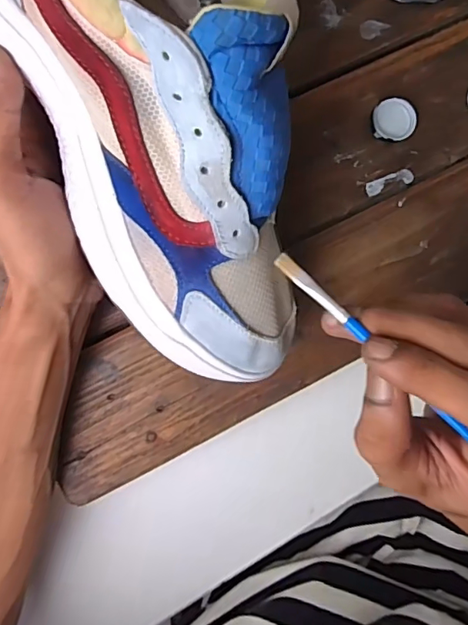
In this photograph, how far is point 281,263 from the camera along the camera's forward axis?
0.744 ft

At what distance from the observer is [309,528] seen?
0.41 m

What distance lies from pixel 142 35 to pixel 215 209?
0.08 m

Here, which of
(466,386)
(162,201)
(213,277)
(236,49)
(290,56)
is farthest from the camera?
(290,56)

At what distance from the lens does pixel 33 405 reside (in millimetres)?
298

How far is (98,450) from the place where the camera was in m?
0.35

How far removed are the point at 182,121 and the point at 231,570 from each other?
342 millimetres

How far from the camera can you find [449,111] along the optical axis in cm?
32.9

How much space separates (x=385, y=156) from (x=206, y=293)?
0.578 ft

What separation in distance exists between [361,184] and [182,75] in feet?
0.63

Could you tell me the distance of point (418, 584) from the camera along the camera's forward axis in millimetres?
403

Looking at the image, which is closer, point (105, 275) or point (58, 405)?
point (105, 275)

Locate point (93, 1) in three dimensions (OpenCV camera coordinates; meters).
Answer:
(-0.055, -0.121, 0.176)

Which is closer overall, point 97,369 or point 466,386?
point 466,386

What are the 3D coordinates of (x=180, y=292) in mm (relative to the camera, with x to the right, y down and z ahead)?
(-25, -12, 248)

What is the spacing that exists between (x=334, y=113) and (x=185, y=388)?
212 mm

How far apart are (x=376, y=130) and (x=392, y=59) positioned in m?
0.05

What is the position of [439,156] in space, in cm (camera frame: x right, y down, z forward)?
(14.7, -11.2, 33.4)

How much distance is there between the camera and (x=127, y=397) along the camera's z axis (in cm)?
35.0

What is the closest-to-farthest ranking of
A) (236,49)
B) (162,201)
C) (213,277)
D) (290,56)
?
(236,49) < (162,201) < (213,277) < (290,56)

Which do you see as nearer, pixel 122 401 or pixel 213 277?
pixel 213 277

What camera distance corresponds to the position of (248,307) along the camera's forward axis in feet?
0.85

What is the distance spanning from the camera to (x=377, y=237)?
1.114ft
